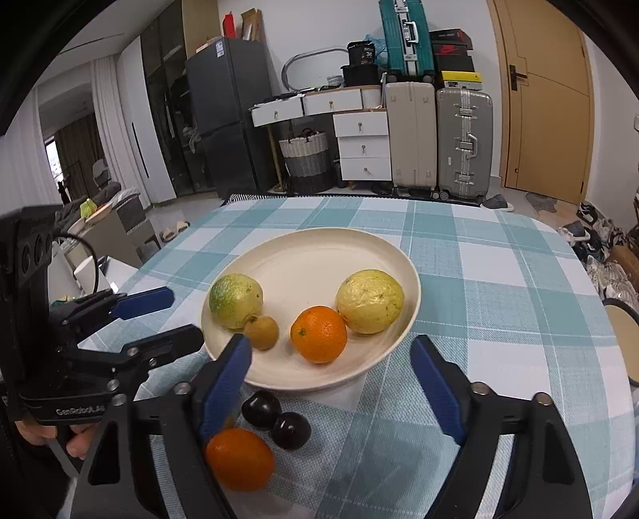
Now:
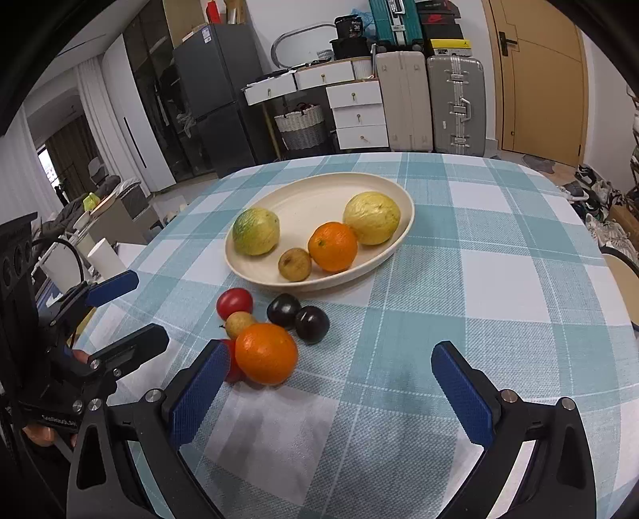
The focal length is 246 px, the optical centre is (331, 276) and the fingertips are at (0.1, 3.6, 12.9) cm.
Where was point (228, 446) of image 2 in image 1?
out of view
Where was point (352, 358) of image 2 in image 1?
[333, 470]
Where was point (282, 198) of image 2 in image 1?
[272, 252]
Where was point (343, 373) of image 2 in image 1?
[322, 484]
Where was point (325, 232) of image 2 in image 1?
[309, 321]
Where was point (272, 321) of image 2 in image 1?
[247, 419]
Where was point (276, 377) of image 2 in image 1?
[250, 484]
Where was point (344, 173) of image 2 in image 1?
[342, 229]
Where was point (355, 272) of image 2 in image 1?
[343, 373]
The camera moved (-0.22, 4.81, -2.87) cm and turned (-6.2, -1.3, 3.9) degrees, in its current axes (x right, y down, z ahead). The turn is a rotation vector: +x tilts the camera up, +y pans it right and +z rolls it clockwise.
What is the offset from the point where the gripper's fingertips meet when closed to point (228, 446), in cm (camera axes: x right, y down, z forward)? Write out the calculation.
Same point in image 1: out of view, so can't triangulate
Depth by eye: about 11.9 cm
Right of the camera: about -6.6 cm
Down from the camera: about 10.9 cm
Offset = (right, down, depth) - fingertips = (-6.6, 10.9, 11.9) - (0.1, 3.6, 12.9) = (-6.7, 7.3, -1.0) cm
Between the fingers? no
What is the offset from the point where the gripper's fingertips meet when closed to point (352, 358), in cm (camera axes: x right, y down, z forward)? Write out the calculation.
Same point in image 1: (333, 470)
Lens distortion: too large to triangulate
Depth by eye: about 15.1 cm
Right of the camera: about 1.4 cm
Down from the camera: about 5.3 cm
Offset = (right, down, depth) - fingertips = (1.4, 5.3, 15.1) - (0.1, 3.6, 12.9) = (1.3, 1.7, 2.2) cm
Between the fingers? no
